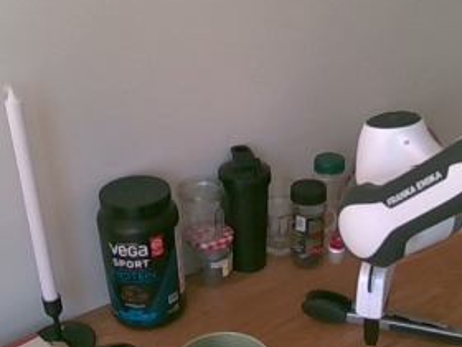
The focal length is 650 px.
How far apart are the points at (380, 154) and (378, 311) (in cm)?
21.0
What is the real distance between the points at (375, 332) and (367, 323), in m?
0.023
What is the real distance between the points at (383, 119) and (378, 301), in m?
0.235
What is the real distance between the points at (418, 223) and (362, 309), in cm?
23.6
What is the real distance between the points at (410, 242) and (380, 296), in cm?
15.4
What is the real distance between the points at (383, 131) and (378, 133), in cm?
0.7
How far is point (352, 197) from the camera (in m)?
0.736
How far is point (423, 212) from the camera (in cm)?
65.3
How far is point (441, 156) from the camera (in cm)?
61.8
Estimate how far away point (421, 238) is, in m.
0.733
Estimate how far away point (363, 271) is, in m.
0.850
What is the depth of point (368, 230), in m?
0.716
